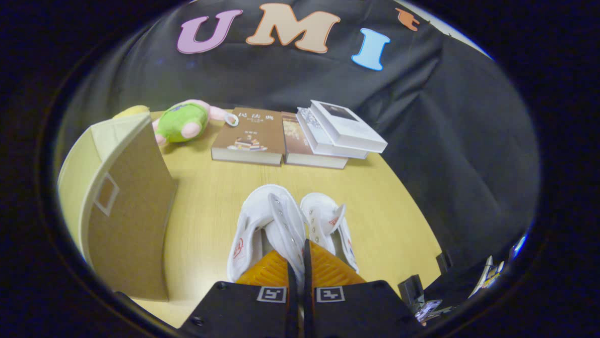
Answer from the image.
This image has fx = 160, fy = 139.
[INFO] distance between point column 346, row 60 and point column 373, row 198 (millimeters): 729
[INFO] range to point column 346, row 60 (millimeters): 612
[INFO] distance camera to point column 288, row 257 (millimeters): 100
